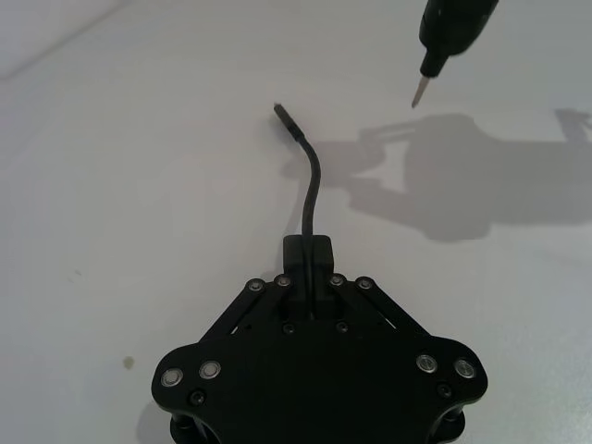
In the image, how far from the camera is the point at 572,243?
0.594ft

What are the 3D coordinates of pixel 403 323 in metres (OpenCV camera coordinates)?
(0.039, 0.036, 0.132)

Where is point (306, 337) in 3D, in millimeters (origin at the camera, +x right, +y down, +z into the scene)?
(3, 34, 109)

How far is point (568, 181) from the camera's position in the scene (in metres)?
0.205

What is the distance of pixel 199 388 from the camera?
0.096m

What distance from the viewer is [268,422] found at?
8.6 cm

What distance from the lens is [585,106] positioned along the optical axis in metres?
0.243

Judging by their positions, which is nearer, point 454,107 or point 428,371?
point 428,371

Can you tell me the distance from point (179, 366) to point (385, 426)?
0.056 m

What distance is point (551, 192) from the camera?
20.2 centimetres

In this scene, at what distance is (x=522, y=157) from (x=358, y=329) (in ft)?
0.584

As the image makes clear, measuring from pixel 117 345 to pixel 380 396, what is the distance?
0.494 ft

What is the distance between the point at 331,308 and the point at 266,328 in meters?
0.042

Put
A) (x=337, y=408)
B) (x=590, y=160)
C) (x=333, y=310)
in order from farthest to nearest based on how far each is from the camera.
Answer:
(x=590, y=160) > (x=333, y=310) > (x=337, y=408)

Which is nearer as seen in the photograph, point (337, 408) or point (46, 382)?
point (337, 408)

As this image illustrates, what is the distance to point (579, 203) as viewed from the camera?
19.5 centimetres

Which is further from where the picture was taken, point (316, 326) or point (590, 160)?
point (590, 160)

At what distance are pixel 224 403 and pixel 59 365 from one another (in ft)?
0.477

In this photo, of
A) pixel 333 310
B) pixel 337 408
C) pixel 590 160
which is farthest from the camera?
pixel 590 160

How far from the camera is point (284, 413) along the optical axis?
0.289 ft

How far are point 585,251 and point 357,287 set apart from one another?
0.401 feet

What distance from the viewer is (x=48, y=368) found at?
0.187 metres

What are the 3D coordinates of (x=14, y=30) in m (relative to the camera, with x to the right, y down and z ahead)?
(-0.306, -0.211, 0.393)
